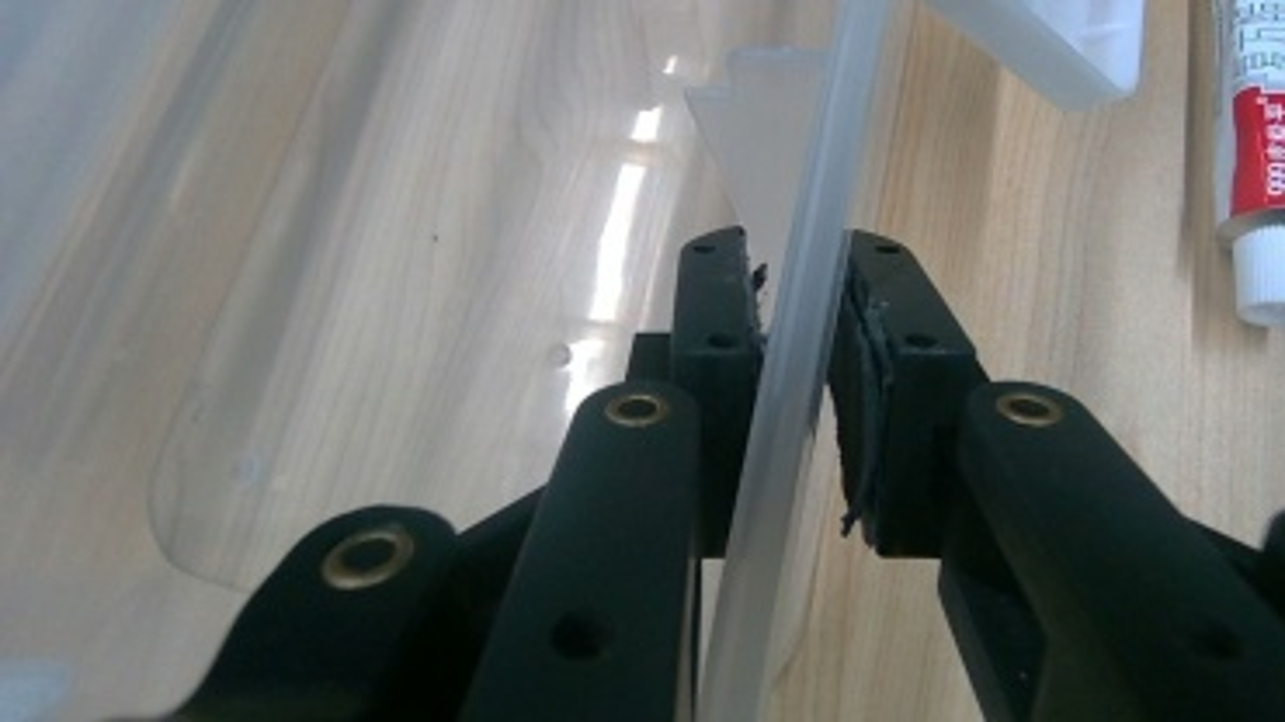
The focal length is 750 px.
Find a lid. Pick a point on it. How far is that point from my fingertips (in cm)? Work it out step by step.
Where the fingertips would meet: pixel (804, 348), depth ≈ 11.2 cm
Lid: pixel (1279, 248), depth ≈ 14.5 cm
Ahead = object depth - fingertip depth = 14.5 - 11.2 = 3.3 cm
Right of the fingertips ≈ 9.6 cm
Down from the fingertips ≈ -1.7 cm
Straight-line distance = sqrt(ahead^2 + right^2 + down^2) = sqrt(3.3^2 + 9.6^2 + (-1.7)^2) = 10.3 cm
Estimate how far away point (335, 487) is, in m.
0.187
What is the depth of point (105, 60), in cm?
25.1
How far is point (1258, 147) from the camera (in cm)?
15.1
